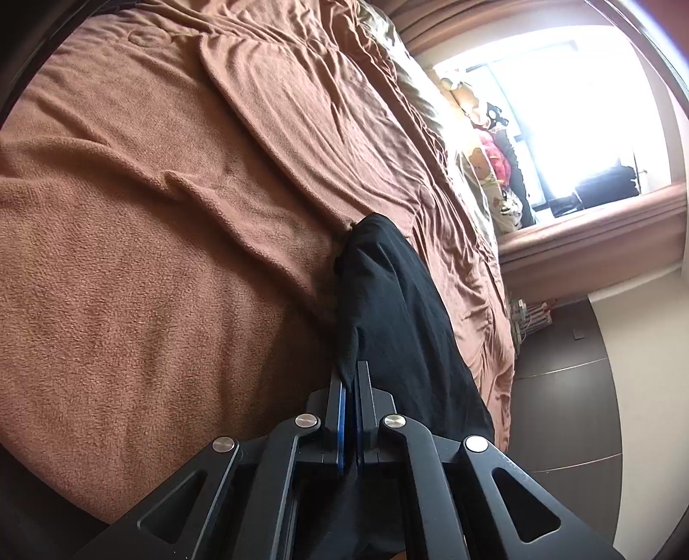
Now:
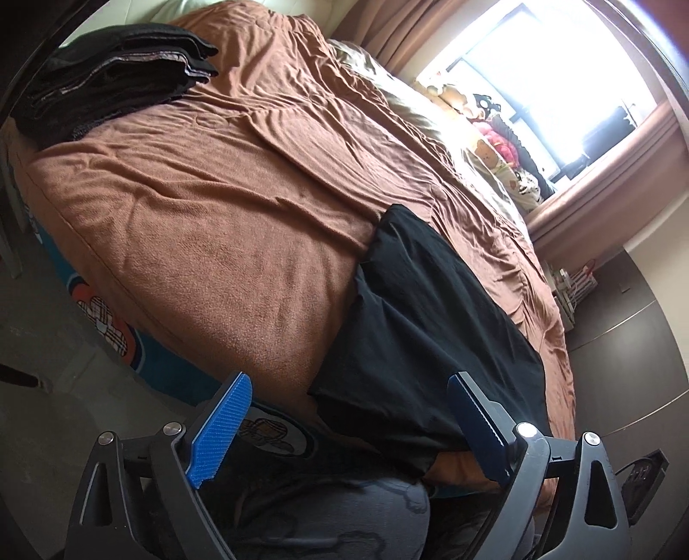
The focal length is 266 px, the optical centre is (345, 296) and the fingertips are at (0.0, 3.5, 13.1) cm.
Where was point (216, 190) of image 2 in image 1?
[69, 155]
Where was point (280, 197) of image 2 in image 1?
[175, 175]
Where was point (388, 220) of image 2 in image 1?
[374, 239]
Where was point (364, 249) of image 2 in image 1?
[307, 287]
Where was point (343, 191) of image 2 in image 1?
[300, 173]
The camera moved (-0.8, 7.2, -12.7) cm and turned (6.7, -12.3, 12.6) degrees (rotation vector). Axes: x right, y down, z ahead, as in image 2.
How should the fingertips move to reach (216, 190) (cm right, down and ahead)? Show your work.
Match in image 1: (69, 155)
Lens distortion: significant, but it mostly cancels in the depth
Corrected for the turn = (69, 155) rotated by (-6.7, 12.3, -12.6) degrees = (159, 257)
Parallax in y = 257 - 190 = 67 px
Pixels from centre = 257 - 296 = -39 px
Depth = (focal length × move down - pixels from centre × move ahead) / parallax = (266 × 7.2 - (-39) × (-12.7)) / 67 = (1915.2 - 495.3) / 67 = 1419.9 / 67 = 21.2 cm
Right of the camera ≈ -11.9 cm
Down from the camera ≈ -9.9 cm
Offset = (right, down, depth) - fingertips = (-11.9, -9.9, 21.2) - (0.0, 3.5, 13.1) = (-11.9, -13.4, 8.1) cm
Between the fingers? no
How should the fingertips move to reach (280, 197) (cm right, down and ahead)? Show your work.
Match in image 1: (175, 175)
Lens distortion: significant, but it mostly cancels in the depth
Corrected for the turn = (175, 175) rotated by (-6.7, 12.3, -12.6) degrees = (235, 249)
Parallax in y = 249 - 197 = 52 px
Pixels from centre = 249 - 296 = -47 px
Depth = (focal length × move down - pixels from centre × move ahead) / parallax = (266 × 7.2 - (-47) × (-12.7)) / 52 = (1915.2 - 596.9) / 52 = 1318.3 / 52 = 25.4 cm
Right of the camera ≈ -6.6 cm
Down from the camera ≈ -10.1 cm
Offset = (right, down, depth) - fingertips = (-6.6, -10.1, 25.4) - (0.0, 3.5, 13.1) = (-6.6, -13.6, 12.3) cm
Between the fingers? no
